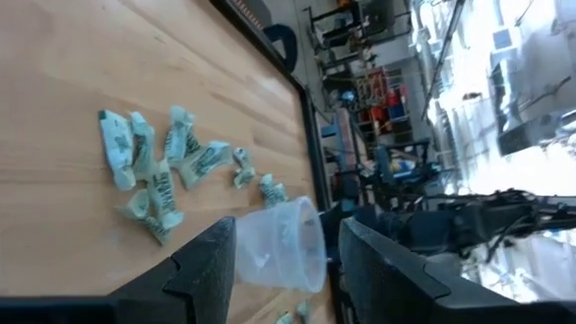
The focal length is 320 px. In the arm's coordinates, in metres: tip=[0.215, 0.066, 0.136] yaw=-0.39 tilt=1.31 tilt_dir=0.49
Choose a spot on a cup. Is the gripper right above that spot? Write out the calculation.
Cup: at (281, 246)
Where the gripper would land: (14, 273)
Offset right in the image ≈ 0.195 m
Offset up in the image ≈ 0.059 m
Image right, in the arm's axes = (cos(yaw), sin(yaw)) = (cos(-0.39), sin(-0.39)) = (0.925, -0.380)
Image up, in the arm's axes = (-sin(yaw), cos(yaw)) = (0.380, 0.925)
Move = offset right * image right + offset up * image up = 0.195 * (0.925, -0.380) + 0.059 * (0.380, 0.925) = (0.203, -0.020) m
Goal = tip + move = (0.215, 0.066) + (0.203, -0.020) = (0.418, 0.046) m
Distance to move = sqrt(0.203^2 + (-0.020)^2) = 0.204 m
Lined up (within 0.02 m)? 0.204 >= 0.02, so no
